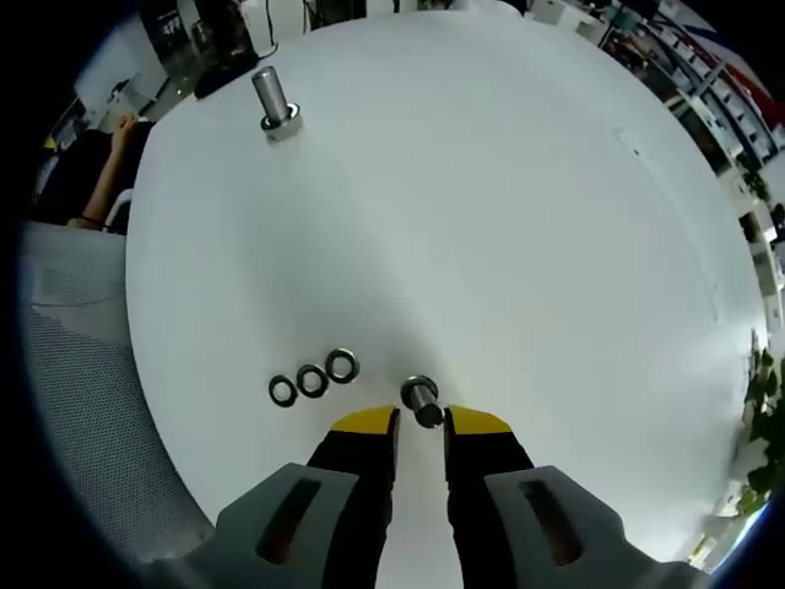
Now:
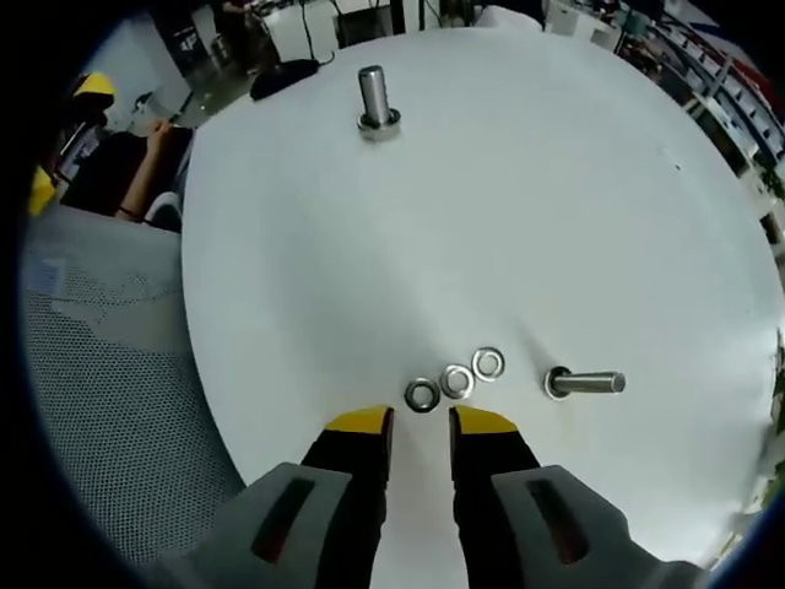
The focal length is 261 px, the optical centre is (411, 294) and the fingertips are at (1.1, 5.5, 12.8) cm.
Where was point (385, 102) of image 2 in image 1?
[283, 101]
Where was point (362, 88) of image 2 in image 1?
[258, 90]
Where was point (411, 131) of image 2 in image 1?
[313, 127]
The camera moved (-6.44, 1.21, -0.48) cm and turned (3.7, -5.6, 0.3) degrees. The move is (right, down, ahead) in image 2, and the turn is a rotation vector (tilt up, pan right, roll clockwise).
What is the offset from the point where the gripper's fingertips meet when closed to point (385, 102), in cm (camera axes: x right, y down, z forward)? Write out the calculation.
Same point in image 1: (283, 101)
Lens distortion: too large to triangulate
Depth by eye ≈ 16.4 cm
Right of the camera ≈ -2.1 cm
Down from the camera ≈ -15.2 cm
From the fingertips = (right, down, depth) - fingertips = (-2.1, -15.2, 16.4) - (1.1, 5.5, 12.8) = (-3.2, -20.7, 3.6) cm
Between the fingers? no
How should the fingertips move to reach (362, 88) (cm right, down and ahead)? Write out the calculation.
Same point in image 1: (258, 90)
Lens distortion: too large to triangulate
Depth by eye ≈ 14.7 cm
Right of the camera ≈ -3.7 cm
Down from the camera ≈ -15.4 cm
From the fingertips = (right, down, depth) - fingertips = (-3.7, -15.4, 14.7) - (1.1, 5.5, 12.8) = (-4.8, -20.9, 1.9) cm
Between the fingers? no
